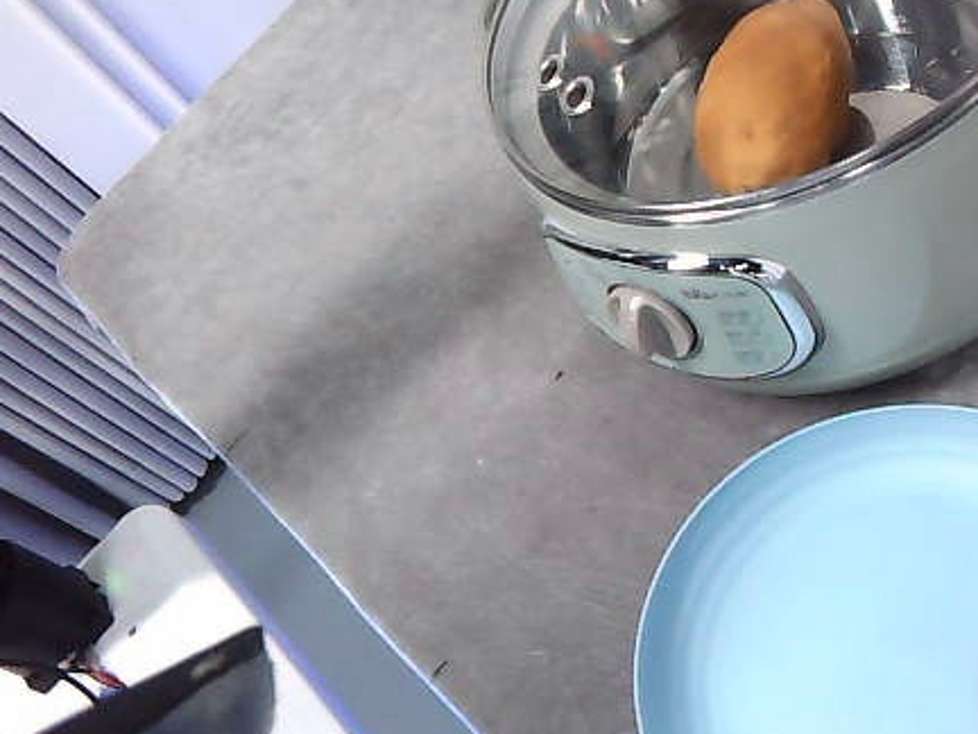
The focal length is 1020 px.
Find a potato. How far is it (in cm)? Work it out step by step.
Location: (775, 118)
Edge pixels: (698, 94), (847, 94)
Size in the image = 847 − 698 = 149 px
Real size ≈ 6.2 cm
Distance from the camera = focal length × real size ÷ size in the image = 1020 × 6.2 ÷ 149 = 42.4 cm
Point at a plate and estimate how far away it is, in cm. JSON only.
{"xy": [825, 601], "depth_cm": 40.5}
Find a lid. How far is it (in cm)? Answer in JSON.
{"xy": [607, 35], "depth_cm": 47.1}
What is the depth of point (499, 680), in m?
0.456
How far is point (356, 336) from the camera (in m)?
0.604
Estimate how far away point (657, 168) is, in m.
0.491
